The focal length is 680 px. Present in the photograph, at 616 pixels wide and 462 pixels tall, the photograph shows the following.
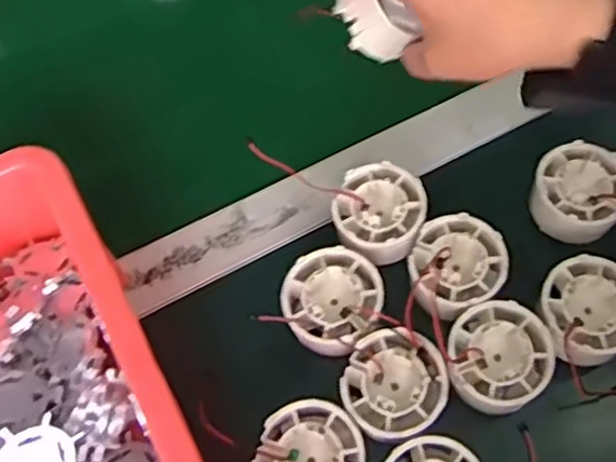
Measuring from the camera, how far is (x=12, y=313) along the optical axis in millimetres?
372

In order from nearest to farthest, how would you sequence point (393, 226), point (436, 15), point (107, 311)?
point (436, 15) → point (107, 311) → point (393, 226)

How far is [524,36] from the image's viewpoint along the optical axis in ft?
0.929

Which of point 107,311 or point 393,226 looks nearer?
point 107,311

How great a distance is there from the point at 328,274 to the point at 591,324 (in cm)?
14.3

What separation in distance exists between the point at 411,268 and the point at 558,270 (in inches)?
3.11

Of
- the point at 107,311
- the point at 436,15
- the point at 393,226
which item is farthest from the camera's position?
the point at 393,226

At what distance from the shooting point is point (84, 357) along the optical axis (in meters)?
0.365

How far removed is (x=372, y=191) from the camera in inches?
15.45

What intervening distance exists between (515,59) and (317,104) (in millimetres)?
226

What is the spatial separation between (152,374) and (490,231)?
0.188m

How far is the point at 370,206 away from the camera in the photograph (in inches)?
15.50

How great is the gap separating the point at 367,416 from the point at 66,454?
0.482 feet

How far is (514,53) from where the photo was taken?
0.950 feet

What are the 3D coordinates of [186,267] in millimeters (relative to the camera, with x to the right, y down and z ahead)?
(-71, 20, 419)

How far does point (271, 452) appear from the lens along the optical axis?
34.0 centimetres

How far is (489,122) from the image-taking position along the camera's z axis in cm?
43.4

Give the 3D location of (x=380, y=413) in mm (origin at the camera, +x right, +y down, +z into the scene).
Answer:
(37, 89, 343)

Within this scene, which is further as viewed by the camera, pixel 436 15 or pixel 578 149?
pixel 578 149

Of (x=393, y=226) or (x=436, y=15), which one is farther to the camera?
(x=393, y=226)

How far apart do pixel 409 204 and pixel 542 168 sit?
3.21 inches

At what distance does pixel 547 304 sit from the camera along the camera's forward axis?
13.69 inches

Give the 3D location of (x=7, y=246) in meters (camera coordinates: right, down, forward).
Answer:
(-0.171, 0.007, 0.415)
